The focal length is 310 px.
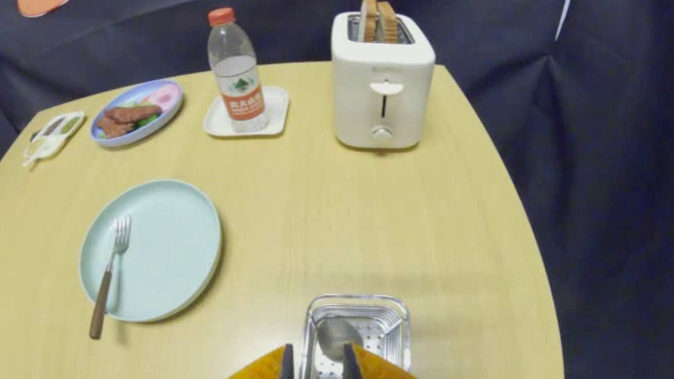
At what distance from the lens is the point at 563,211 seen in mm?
683

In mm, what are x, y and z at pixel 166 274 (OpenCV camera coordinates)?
(-197, 110, 313)

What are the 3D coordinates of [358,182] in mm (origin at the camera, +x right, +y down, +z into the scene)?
(28, -10, 412)

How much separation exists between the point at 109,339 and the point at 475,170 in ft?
1.797

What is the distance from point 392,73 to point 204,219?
0.298 meters

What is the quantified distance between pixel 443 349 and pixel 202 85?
2.215ft

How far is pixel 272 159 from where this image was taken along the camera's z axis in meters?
0.441

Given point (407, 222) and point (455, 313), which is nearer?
point (455, 313)

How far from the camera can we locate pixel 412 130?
41.1 centimetres

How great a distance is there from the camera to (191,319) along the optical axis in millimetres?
282

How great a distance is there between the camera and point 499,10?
0.565 meters

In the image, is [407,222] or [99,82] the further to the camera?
[99,82]

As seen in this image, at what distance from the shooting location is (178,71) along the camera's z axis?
0.717 metres

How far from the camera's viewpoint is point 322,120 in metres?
0.495

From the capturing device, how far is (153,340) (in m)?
0.260

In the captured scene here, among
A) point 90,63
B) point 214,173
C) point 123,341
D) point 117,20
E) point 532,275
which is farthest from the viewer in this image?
point 90,63

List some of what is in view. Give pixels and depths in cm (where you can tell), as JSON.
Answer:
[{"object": "wire cutlery holder", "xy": [359, 344]}, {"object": "small dish", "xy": [55, 133]}, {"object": "small tray", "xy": [274, 113], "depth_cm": 50.6}, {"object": "food plate", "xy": [138, 111], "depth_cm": 49.5}, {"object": "toaster", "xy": [380, 91], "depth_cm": 34.3}, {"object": "light wooden table", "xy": [311, 228], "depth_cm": 36.6}]

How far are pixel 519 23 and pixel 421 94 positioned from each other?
0.547 m
